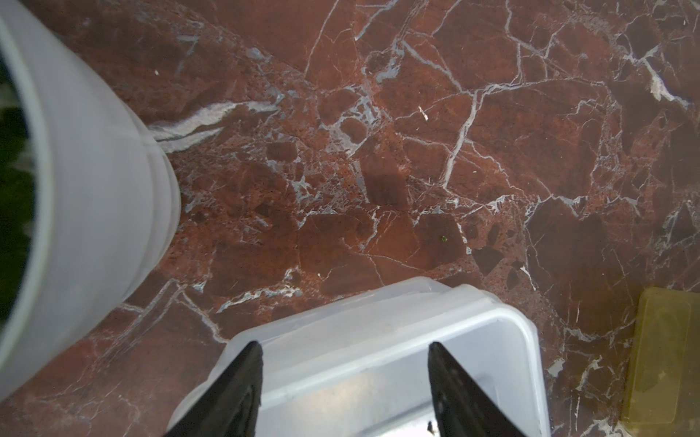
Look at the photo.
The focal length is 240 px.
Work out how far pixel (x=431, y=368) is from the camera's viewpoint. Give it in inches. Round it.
4
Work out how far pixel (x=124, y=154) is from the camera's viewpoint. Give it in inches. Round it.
3
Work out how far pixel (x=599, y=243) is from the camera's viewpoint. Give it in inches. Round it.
10
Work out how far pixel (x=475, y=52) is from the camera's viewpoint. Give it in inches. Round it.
8
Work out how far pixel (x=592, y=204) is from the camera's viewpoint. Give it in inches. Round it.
9
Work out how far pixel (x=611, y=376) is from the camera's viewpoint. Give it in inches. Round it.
10
